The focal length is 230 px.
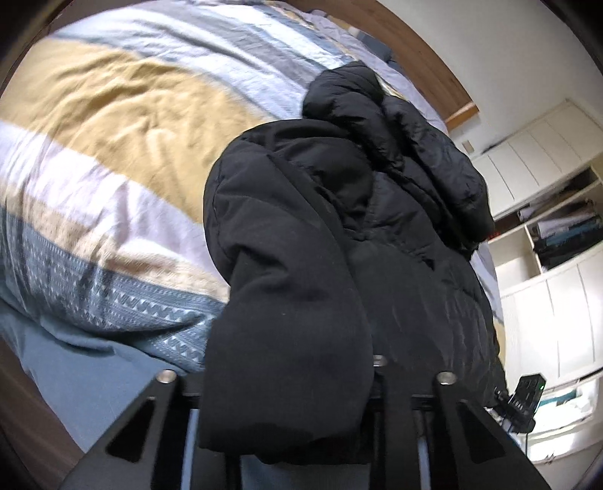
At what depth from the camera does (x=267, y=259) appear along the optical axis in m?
0.09

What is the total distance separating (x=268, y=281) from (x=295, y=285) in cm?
1.0

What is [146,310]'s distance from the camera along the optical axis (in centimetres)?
11.6

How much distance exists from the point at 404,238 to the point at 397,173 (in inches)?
4.18

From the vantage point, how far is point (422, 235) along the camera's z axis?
0.748 feet

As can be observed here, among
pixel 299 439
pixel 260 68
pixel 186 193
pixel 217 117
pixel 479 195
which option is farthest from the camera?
pixel 260 68

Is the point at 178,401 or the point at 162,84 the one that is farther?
the point at 162,84

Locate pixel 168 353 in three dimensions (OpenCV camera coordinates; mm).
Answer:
(-86, 61, 117)

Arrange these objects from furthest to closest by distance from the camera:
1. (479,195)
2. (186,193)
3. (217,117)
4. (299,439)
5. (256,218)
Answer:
(479,195) → (217,117) → (186,193) → (256,218) → (299,439)

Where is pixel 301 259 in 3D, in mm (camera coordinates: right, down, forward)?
(-2, 1, 92)

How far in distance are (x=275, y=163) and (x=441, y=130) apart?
6.028 feet

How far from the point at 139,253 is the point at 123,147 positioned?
102mm

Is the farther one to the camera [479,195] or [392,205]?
[479,195]

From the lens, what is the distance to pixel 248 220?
10.4 cm

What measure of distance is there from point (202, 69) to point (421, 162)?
0.32 meters

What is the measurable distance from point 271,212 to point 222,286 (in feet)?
0.23

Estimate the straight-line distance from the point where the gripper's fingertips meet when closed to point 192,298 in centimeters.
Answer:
7.1

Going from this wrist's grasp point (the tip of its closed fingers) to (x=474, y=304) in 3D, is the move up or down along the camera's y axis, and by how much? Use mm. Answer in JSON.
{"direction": "down", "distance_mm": 34}

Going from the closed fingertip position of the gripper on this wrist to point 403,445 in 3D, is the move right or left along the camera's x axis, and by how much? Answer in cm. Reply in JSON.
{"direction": "right", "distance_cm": 2.4}

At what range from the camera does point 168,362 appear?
11.6 cm

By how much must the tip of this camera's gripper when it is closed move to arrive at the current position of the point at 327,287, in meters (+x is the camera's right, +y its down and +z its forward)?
(0.008, -0.023, -0.042)

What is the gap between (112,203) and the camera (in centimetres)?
11.7

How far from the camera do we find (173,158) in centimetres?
16.2

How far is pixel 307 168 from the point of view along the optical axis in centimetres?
17.1

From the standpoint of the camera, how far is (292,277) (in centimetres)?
8.6

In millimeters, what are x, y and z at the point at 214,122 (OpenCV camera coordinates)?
(-95, -138, 197)

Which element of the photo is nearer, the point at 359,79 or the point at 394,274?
the point at 394,274
